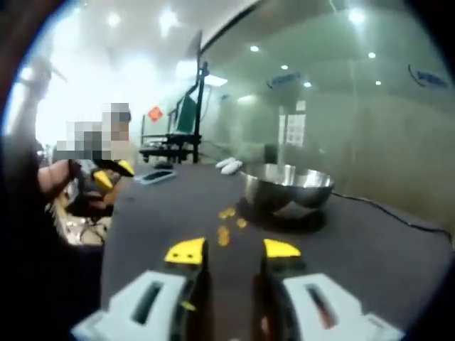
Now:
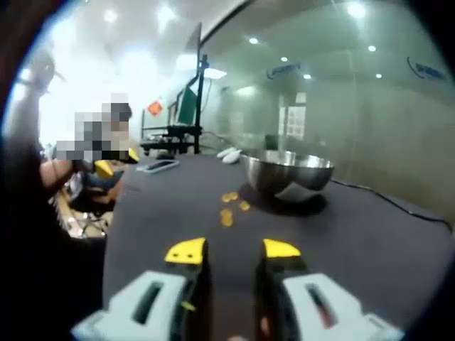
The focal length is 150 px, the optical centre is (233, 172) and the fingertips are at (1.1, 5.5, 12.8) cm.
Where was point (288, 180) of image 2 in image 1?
[286, 198]
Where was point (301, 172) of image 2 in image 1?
[300, 191]
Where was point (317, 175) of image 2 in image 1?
[316, 194]
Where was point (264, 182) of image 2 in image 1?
[261, 199]
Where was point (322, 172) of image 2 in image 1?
[321, 191]
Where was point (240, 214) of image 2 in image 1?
[237, 232]
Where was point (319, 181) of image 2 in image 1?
[318, 199]
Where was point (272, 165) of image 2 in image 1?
[270, 184]
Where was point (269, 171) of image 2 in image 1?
[267, 190]
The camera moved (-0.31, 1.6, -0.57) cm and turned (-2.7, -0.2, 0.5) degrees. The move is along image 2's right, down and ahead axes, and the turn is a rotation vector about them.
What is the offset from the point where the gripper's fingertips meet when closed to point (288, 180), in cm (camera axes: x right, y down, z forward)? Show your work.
In image 1: (286, 198)
Lens distortion: too large to triangulate
Depth by eye ≈ 21.1 cm
Right of the camera ≈ 8.0 cm
Down from the camera ≈ 1.1 cm
From the fingertips = (right, down, depth) − fingertips = (8.0, 1.1, 21.1) − (1.1, 5.5, 12.8) = (6.9, -4.4, 8.3) cm
Between the fingers? no
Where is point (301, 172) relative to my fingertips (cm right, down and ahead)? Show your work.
In image 1: (300, 191)
Lens distortion: too large to triangulate
Depth by eye ≈ 20.1 cm
Right of the camera ≈ 9.8 cm
Down from the camera ≈ 0.0 cm
From the fingertips = (right, down, depth) − fingertips = (9.8, 0.0, 20.1) − (1.1, 5.5, 12.8) = (8.7, -5.5, 7.3) cm
Between the fingers? no
